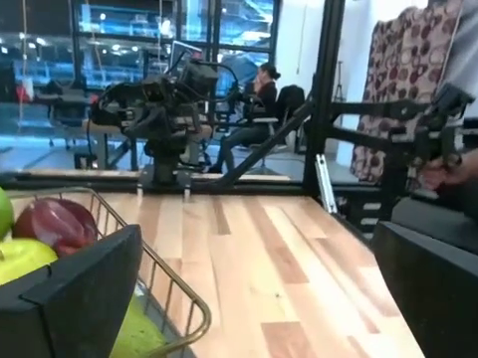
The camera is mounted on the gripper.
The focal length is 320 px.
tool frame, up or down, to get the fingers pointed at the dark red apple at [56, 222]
down
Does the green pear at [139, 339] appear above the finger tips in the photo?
no
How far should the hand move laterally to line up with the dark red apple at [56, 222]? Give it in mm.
left 176 millimeters
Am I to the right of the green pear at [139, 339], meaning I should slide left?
yes
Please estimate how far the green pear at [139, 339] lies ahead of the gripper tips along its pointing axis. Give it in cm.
6.3 centimeters
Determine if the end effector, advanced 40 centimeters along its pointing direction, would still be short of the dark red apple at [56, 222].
no
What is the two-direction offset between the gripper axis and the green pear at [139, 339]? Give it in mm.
left 67 millimeters, down 111 millimeters
